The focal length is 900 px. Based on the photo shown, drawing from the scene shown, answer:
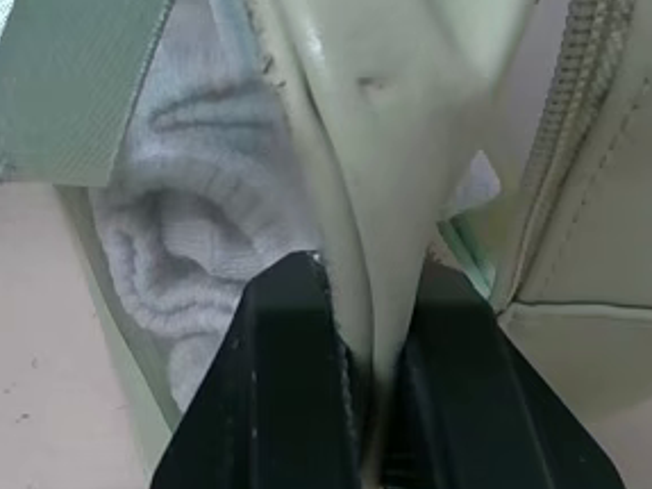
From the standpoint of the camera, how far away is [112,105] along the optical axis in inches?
4.26

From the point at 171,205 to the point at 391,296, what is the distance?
0.178 ft

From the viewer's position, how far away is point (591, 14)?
0.079m

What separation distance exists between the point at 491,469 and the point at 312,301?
0.019 metres

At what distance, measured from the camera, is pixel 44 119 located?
110 mm

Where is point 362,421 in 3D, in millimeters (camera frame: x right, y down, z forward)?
(3, 15, 77)

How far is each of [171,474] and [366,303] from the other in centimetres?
2.0

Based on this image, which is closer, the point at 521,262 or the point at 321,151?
the point at 321,151

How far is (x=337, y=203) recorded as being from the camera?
7.0 cm

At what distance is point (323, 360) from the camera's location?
68mm

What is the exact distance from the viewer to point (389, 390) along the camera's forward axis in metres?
0.076

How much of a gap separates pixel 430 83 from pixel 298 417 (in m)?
0.027

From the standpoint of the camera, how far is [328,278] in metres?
0.074

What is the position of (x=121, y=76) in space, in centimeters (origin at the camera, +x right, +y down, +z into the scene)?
(-2.5, -2.0, 10.6)

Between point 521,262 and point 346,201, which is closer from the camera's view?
point 346,201

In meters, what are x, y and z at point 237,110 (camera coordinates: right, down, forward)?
(-0.011, -0.016, 0.106)

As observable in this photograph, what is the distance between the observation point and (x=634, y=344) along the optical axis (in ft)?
0.413

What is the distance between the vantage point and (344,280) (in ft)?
0.237

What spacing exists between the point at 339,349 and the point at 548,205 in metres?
0.035

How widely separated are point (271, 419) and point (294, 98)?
0.024 metres
